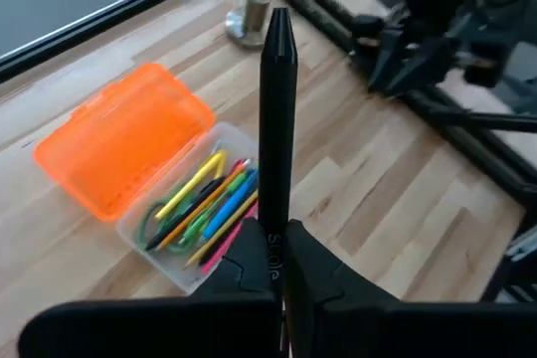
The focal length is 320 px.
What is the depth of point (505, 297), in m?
0.52
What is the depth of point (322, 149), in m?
0.54
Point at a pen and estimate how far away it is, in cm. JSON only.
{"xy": [203, 250], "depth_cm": 41.3}
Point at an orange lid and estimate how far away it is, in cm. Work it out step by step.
Pixel: (130, 132)
Opposite edges: (68, 190), (182, 83)
Size in the image = sqrt((182 - 68)^2 + (190 - 83)^2) = 156 px
True size ≈ 21.8 cm
Distance = focal length * true size / size in the image = 320 * 21.8 / 156 = 44.7 cm
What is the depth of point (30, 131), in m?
0.45
